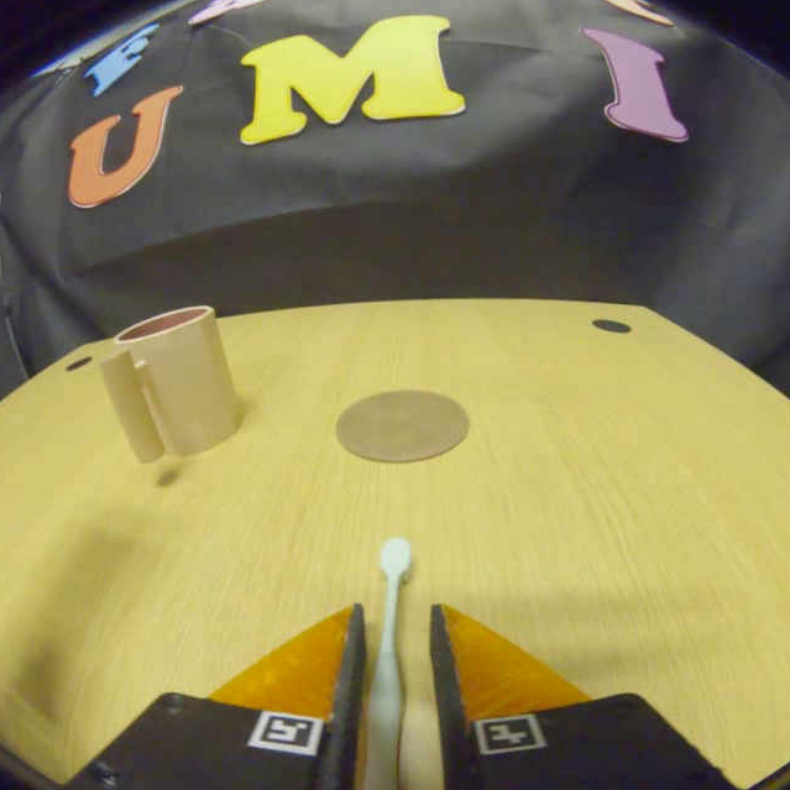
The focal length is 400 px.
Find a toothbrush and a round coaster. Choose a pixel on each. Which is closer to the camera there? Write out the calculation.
Toothbrush: pixel (397, 571), depth ≈ 17.1 cm
Round coaster: pixel (403, 425), depth ≈ 28.6 cm
Comparison: 17.1 < 28.6
Closer to the camera: toothbrush
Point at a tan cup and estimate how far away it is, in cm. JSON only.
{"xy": [167, 370], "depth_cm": 22.7}
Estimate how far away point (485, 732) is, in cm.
6.4
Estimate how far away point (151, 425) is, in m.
0.212
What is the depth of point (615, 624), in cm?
14.3
